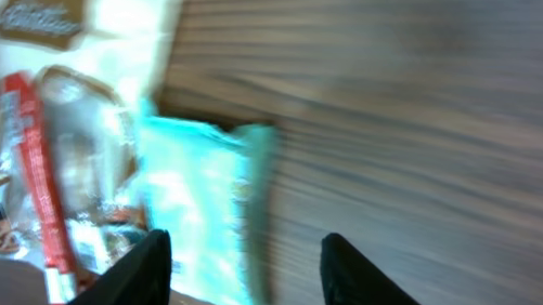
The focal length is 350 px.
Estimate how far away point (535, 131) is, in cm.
13.1
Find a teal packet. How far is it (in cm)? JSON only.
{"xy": [205, 166], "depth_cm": 15.9}
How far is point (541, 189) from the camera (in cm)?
13.5
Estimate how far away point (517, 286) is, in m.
0.147
